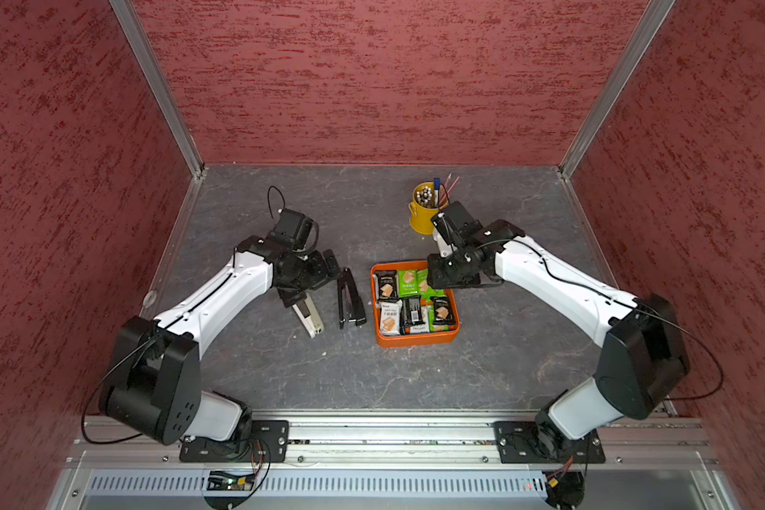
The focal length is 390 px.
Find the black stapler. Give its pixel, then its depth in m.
(351, 310), 0.908 m
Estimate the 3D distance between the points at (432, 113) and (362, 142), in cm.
22.9
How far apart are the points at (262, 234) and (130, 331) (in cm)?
63.7
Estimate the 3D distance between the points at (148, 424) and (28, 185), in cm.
47.4
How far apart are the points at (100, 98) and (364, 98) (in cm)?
61.8
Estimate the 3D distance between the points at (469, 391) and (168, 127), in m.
1.04
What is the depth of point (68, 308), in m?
0.73
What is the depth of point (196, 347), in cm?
43.5
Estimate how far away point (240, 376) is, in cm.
83.5
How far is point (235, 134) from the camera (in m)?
1.18
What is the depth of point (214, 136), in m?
1.18
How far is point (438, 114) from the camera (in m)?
1.12
